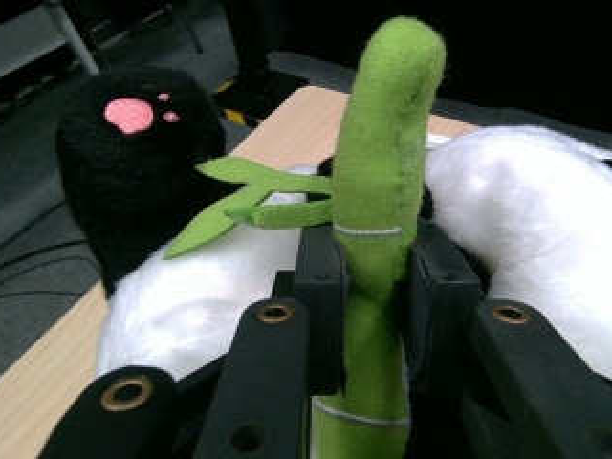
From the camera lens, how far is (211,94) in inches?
73.94

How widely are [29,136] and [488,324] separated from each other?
85.85 inches

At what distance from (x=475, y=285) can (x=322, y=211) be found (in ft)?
0.128

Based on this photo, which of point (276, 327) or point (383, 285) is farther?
point (383, 285)

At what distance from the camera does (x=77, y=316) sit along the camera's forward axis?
1.393 feet

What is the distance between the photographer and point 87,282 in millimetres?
1283

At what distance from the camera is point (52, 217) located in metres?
1.486

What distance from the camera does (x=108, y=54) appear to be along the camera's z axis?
2.271 metres

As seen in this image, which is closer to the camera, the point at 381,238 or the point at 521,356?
the point at 521,356

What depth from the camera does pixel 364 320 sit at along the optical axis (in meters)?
0.088

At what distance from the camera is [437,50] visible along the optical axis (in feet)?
0.234

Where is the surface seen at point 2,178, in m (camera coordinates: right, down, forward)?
(-1.165, -0.196, 1.668)

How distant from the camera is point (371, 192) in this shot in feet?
0.266

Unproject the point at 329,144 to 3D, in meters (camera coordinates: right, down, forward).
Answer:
(0.032, -0.110, 0.536)

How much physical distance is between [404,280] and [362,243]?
12 millimetres

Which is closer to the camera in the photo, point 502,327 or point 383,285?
point 502,327

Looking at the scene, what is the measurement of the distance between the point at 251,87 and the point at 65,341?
1.599m

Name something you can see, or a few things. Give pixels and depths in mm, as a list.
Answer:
- green plush bamboo stalk (377,201): 82 mm
